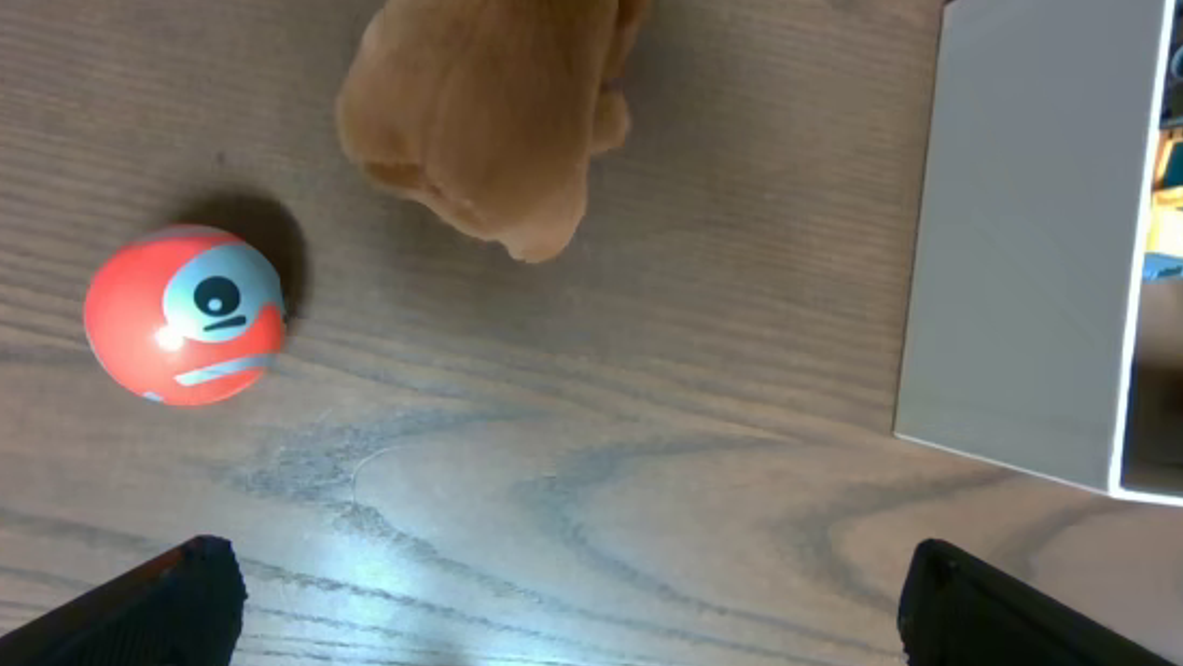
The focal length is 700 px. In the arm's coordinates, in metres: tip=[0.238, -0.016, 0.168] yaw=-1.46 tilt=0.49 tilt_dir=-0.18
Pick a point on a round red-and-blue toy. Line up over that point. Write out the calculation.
Round red-and-blue toy: pixel (184, 309)
Going straight down, the gripper lands at: (492, 417)
Error right in the image ≈ -0.094 m
Error up in the image ≈ 0.039 m
Image right, in the arm's axes = (cos(yaw), sin(yaw)) = (cos(-1.46), sin(-1.46)) = (0.111, -0.994)
Image up, in the arm's axes = (-sin(yaw), cos(yaw)) = (0.994, 0.111)
Move = error right · image right + error up · image up = -0.094 · (0.111, -0.994) + 0.039 · (0.994, 0.111) = (0.028, 0.098) m
Goal = tip + move = (0.238, -0.016) + (0.028, 0.098) = (0.266, 0.082) m
Distance to move = √(0.028² + 0.098²) = 0.102 m
Already lined up (within 0.02 m)? 0.102 ≥ 0.02, so no
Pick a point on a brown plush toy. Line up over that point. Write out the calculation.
Brown plush toy: pixel (481, 104)
Going straight down, the gripper lands at: (492, 417)
Error right in the image ≈ -0.008 m
Error up in the image ≈ 0.099 m
Image right, in the arm's axes = (cos(yaw), sin(yaw)) = (cos(-1.46), sin(-1.46)) = (0.111, -0.994)
Image up, in the arm's axes = (-sin(yaw), cos(yaw)) = (0.994, 0.111)
Move = error right · image right + error up · image up = -0.008 · (0.111, -0.994) + 0.099 · (0.994, 0.111) = (0.098, 0.019) m
Goal = tip + move = (0.238, -0.016) + (0.098, 0.019) = (0.336, 0.003) m
Distance to move = √(0.098² + 0.019²) = 0.100 m
Already lined up (within 0.02 m)? 0.100 ≥ 0.02, so no
